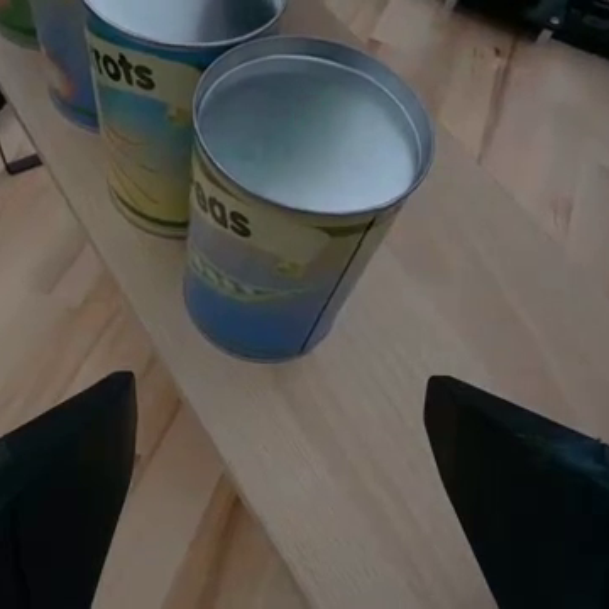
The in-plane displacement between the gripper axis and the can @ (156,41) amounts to four centimetres left and seven centimetres up.
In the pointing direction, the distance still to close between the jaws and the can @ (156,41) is eight centimetres.
